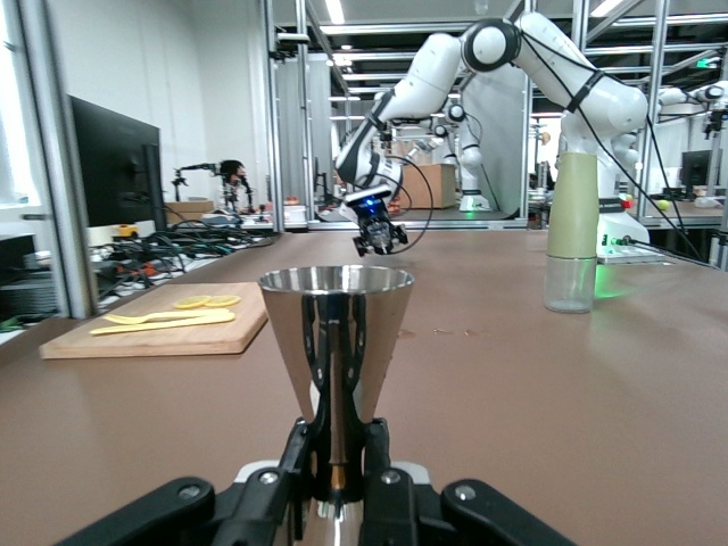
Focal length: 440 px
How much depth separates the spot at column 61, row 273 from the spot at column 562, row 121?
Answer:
Roughly 41.4 cm farther from the camera.
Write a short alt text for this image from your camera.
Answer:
A robot gripper holds a metal jigger at a brown table in a robotics lab.
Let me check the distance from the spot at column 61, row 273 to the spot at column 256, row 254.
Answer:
Best guess: 71.9 cm.
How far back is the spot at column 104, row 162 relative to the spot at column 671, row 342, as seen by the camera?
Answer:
Depth difference is 65.1 cm.
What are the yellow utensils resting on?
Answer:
A wooden cutting board
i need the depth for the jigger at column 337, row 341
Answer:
It's about 11.7 cm away.
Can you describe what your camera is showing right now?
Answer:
My gripper is holding a shiny metal jigger over a brown table, with a wooden board of yellow utensils and lemon-like slices to the left, a green and clear bottle-shaped item to the right, and a white robot arm across the table.
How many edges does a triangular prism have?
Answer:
Nine edges
